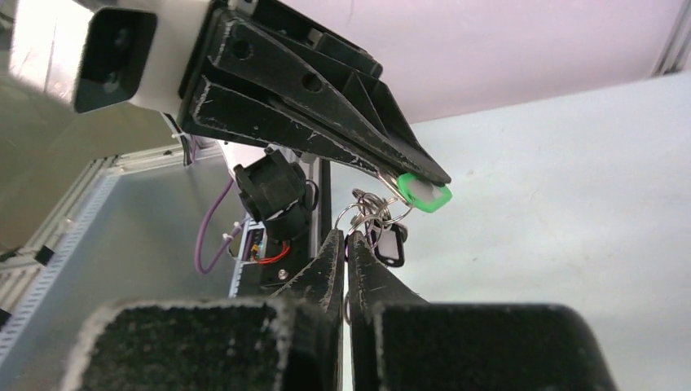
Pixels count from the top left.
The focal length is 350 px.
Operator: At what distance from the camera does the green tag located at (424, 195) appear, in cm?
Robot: 16.5cm.
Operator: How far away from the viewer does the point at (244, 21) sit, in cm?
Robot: 13.7cm.
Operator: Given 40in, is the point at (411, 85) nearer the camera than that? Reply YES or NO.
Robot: YES.
